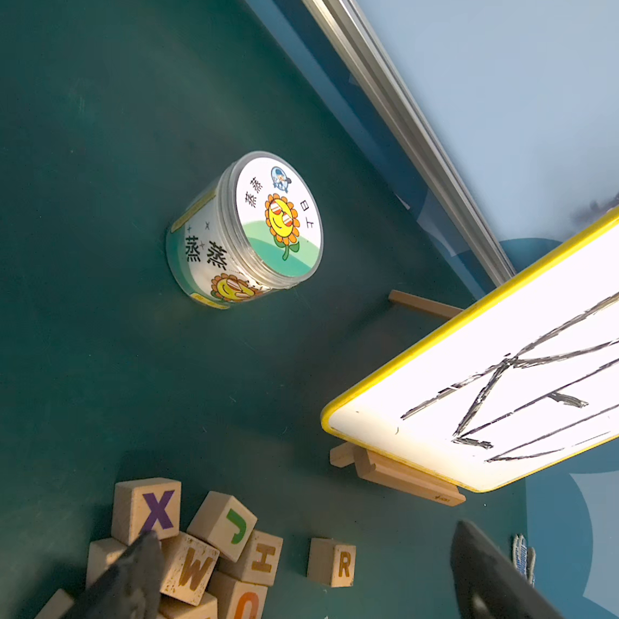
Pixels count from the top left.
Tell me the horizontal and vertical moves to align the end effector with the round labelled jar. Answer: 3.5 centimetres to the left, then 3.3 centimetres up
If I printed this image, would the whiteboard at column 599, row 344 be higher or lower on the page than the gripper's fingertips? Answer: higher
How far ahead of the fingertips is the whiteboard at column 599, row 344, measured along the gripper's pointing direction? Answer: approximately 17.1 centimetres
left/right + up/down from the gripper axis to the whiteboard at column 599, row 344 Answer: 21.7 centimetres to the right, then 4.4 centimetres down
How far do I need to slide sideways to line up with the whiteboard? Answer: 21.7 centimetres to the right
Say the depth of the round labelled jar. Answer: approximately 21.5 centimetres
